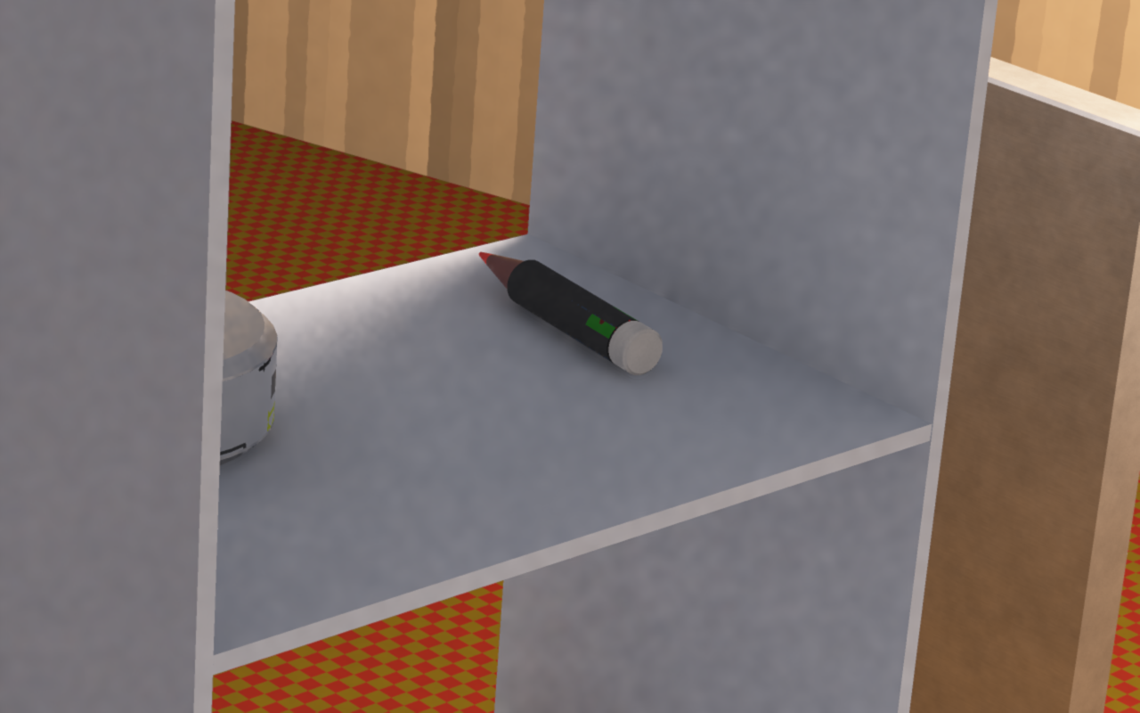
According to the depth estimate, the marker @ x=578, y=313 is 44.1 inches from the camera.
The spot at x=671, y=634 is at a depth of 47.6 inches.
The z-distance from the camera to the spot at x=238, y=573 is 37.5 inches.
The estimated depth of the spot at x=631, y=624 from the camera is 48.2 inches.
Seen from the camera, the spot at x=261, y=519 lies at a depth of 38.8 inches.
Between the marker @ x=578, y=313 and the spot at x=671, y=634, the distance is 5.9 inches.
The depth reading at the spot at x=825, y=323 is 43.9 inches.
